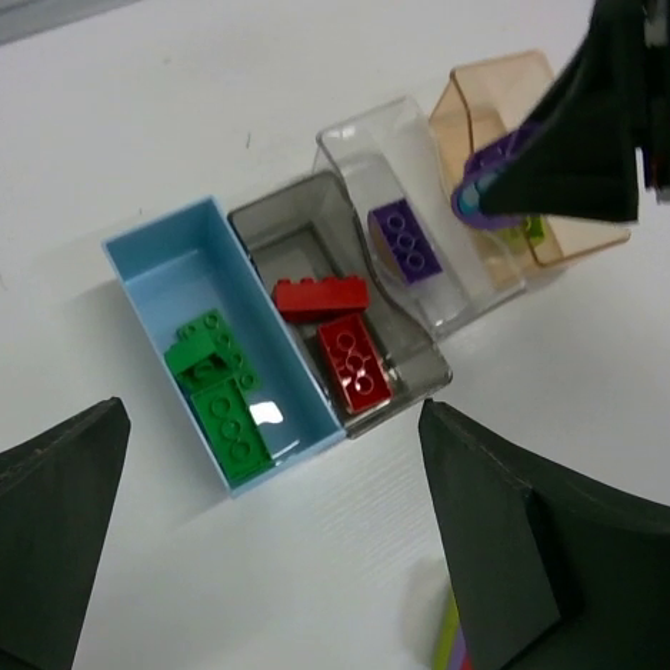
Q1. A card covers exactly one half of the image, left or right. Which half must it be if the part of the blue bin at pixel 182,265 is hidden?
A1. Left.

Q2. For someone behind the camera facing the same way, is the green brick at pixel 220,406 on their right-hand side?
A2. No.

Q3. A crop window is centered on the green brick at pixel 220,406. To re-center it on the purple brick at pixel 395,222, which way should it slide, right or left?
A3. Right.

